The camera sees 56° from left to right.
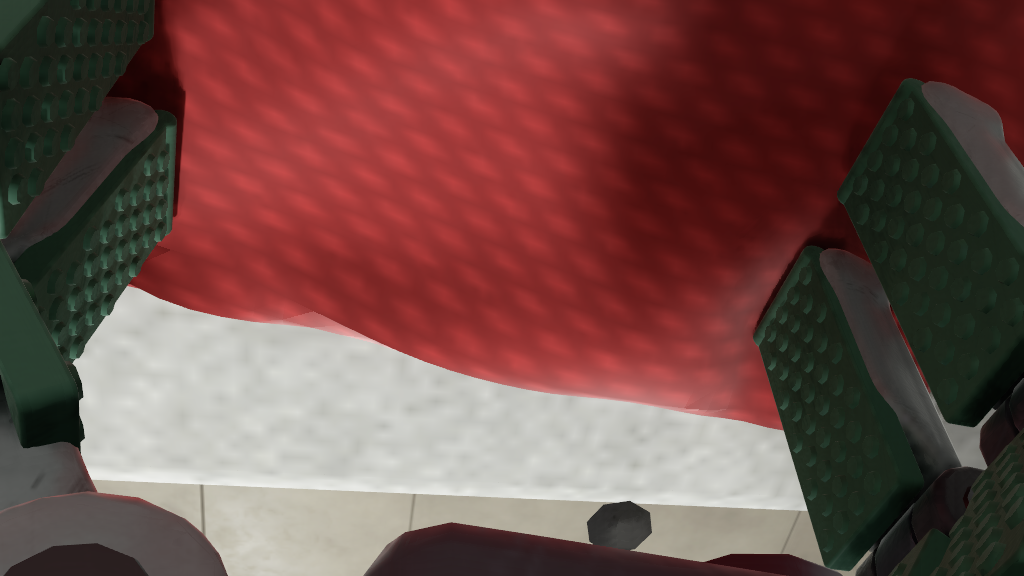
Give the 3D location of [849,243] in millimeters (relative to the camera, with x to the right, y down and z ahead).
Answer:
(54, -7, 154)

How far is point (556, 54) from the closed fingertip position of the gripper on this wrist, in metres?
0.02

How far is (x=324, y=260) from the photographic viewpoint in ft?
0.49

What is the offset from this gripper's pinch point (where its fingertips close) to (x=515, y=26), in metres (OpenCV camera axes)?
(0.001, -0.019, -0.005)

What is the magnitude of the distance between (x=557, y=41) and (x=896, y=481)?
0.235ft

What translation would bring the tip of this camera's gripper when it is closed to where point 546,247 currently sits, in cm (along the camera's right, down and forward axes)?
(0.6, 1.0, 1.6)

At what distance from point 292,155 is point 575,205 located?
43 millimetres

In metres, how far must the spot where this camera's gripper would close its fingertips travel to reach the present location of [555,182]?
0.01

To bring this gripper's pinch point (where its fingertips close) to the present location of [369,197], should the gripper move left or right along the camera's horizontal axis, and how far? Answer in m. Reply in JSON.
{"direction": "left", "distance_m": 0.021}

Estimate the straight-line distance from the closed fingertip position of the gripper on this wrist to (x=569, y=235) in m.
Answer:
0.02

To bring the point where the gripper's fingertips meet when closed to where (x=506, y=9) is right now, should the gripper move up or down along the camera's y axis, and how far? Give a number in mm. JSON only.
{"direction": "up", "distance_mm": 20}

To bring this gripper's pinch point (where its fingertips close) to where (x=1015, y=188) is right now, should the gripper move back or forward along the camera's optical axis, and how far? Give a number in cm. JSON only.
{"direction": "back", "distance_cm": 2.2}

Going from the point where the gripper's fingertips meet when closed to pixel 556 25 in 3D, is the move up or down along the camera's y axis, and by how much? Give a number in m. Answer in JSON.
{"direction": "up", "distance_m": 0.019}

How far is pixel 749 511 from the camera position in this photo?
4.920ft

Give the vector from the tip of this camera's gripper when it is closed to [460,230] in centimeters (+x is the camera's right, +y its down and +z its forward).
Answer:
(-0.7, 0.7, 1.5)

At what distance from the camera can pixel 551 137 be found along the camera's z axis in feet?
0.47

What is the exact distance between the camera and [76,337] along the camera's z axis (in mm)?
121

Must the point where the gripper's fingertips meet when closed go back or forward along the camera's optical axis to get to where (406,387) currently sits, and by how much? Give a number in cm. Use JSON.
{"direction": "forward", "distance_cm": 3.8}

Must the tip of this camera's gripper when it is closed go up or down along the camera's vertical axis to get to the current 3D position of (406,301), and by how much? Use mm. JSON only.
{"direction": "down", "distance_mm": 18}
